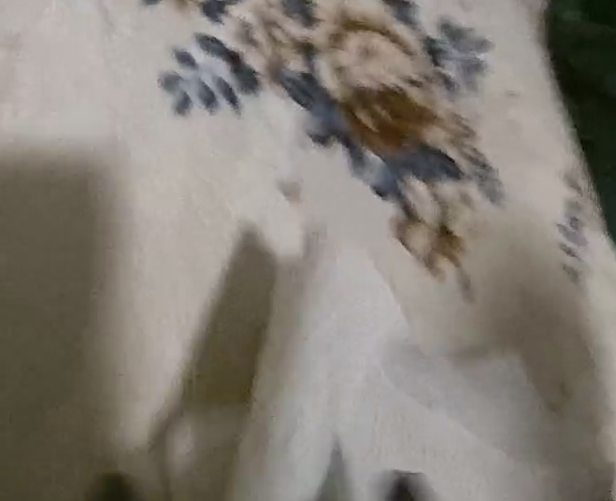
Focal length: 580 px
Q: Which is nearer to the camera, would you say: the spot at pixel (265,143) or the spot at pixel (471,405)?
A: spot at pixel (265,143)
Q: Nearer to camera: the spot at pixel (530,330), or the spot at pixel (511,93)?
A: spot at pixel (530,330)
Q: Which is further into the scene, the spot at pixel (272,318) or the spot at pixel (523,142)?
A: spot at pixel (523,142)
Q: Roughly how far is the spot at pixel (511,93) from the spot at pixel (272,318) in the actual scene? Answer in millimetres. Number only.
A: 304
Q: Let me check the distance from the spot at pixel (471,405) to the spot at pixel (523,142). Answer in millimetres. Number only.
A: 216
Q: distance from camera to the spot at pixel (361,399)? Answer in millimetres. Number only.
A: 188
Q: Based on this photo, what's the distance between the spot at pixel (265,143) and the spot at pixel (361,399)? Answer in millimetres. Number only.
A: 96
